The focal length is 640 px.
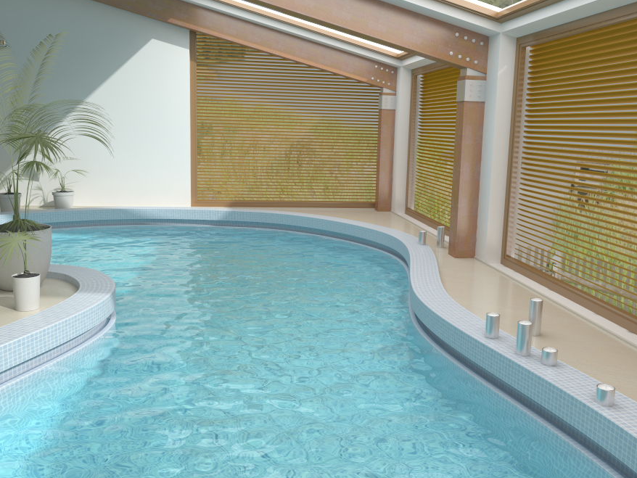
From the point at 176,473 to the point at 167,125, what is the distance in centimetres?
1048

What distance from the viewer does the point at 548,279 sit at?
748 centimetres

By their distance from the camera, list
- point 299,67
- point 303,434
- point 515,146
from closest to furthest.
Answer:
point 303,434, point 515,146, point 299,67

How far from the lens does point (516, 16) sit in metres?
7.71

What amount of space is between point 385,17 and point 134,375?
18.3 feet

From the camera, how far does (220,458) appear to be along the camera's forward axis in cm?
403

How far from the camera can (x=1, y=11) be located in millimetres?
12619

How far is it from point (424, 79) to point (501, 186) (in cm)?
542

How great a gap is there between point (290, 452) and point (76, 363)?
2393 mm

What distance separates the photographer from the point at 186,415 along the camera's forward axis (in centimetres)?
461

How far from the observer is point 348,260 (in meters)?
10.0

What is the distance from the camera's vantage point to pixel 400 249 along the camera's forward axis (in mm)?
9996

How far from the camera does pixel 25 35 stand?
12746 mm

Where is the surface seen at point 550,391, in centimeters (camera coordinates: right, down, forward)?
(162, 107, 448)

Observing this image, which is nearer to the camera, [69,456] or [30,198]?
[69,456]

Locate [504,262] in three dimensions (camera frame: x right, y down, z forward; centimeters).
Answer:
(252, 33, 866)

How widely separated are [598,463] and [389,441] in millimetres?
1320

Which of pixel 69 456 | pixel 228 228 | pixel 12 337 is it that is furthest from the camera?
pixel 228 228

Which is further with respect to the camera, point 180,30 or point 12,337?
point 180,30

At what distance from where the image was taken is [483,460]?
405 cm

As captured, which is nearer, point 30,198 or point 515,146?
point 515,146

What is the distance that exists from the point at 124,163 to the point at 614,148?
9.87m

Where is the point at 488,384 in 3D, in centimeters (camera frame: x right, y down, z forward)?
(140, 119, 526)
